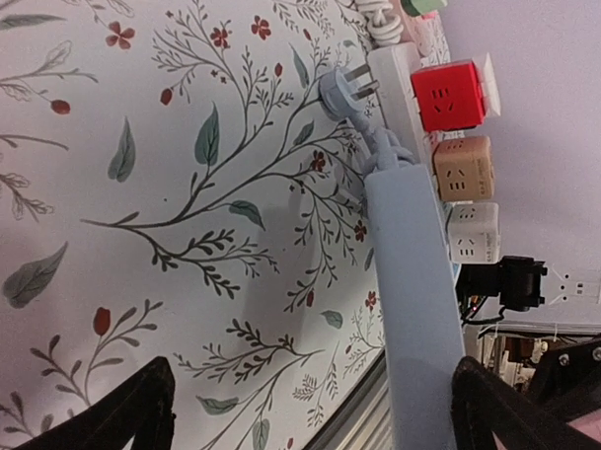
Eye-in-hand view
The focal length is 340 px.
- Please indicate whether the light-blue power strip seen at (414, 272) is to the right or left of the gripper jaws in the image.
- right
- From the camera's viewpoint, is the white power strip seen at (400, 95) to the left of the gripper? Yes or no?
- no
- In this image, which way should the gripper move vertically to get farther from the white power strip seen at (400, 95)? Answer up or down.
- down
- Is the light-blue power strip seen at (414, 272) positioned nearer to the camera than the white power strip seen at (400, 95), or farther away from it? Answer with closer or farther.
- closer
